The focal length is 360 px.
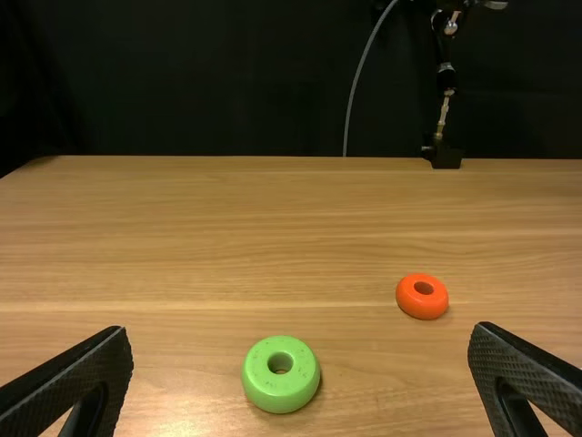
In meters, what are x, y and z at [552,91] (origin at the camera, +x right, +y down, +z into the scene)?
(0.495, -0.240, 0.674)

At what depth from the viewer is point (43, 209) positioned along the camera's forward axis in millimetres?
440

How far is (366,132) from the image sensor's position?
69.2cm

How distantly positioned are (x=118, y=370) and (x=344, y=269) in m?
0.29

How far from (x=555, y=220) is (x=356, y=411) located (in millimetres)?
382

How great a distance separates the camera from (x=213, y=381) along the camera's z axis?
9.64 inches

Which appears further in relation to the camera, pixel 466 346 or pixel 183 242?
pixel 183 242

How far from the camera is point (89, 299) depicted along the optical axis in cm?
30.9

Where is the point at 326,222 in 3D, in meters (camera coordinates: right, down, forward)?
(0.039, 0.007, 0.429)

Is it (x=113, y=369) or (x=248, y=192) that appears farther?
(x=248, y=192)

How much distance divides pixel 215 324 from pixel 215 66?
1.615ft

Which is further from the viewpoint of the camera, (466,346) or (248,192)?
(248,192)

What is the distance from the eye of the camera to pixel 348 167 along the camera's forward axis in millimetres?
573

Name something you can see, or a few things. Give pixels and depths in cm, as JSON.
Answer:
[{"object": "plain black backdrop", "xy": [228, 82], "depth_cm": 63.9}, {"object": "slim metal stand", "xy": [446, 82], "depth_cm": 56.8}]

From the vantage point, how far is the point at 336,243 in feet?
1.28

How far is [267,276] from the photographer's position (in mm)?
341

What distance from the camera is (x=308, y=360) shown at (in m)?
0.24

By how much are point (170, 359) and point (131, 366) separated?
0.20m
